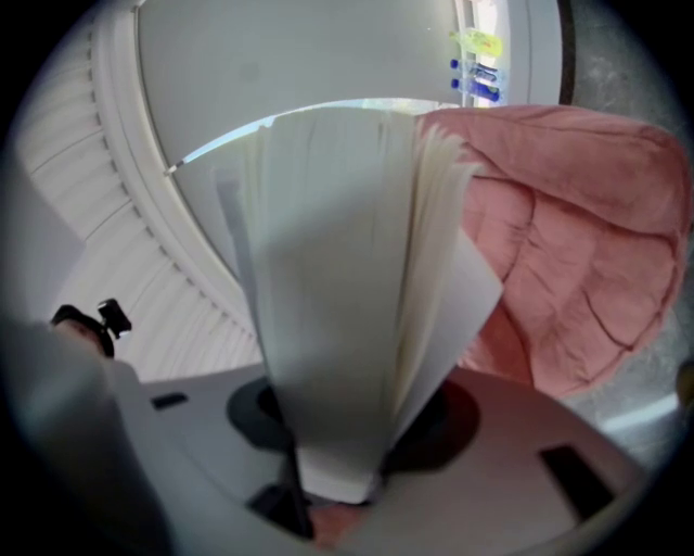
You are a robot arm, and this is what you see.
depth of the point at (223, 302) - 1695 mm
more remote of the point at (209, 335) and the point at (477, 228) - the point at (209, 335)
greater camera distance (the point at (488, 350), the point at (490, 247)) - the point at (490, 247)
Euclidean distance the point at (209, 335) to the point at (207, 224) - 1404 mm
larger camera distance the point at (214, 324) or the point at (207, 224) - the point at (214, 324)
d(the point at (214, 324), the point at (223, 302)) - 367 mm
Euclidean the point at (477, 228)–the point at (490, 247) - 70 mm
